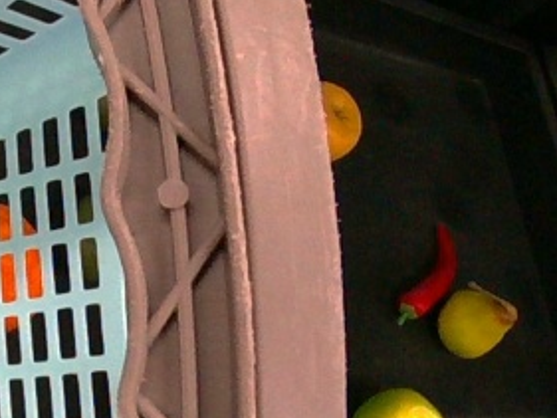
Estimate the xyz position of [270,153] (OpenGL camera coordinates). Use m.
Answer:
(-0.001, 0.006, -0.084)

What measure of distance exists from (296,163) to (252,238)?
0.033ft

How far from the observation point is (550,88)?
1128 millimetres

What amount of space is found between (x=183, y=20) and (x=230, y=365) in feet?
0.121

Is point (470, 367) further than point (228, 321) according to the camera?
Yes

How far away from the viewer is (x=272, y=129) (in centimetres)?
8.5

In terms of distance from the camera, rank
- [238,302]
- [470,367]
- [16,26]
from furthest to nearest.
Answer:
[470,367], [16,26], [238,302]

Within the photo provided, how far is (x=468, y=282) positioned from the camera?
3.100 feet

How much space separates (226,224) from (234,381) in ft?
0.052

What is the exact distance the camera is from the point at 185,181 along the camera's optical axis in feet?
0.279

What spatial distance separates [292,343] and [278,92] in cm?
2.6

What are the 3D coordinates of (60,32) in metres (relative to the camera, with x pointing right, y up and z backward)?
(-0.079, 0.064, -0.289)

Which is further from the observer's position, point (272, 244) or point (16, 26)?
point (16, 26)

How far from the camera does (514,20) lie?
3.643ft

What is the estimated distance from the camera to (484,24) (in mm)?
1111

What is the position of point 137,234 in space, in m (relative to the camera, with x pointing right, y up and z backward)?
(-0.015, -0.003, -0.086)

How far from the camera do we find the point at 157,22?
0.088m

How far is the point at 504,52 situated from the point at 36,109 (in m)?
0.910

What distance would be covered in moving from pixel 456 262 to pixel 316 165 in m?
0.883

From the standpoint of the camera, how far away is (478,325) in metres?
0.839

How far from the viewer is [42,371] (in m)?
0.281

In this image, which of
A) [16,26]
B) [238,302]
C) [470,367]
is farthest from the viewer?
[470,367]
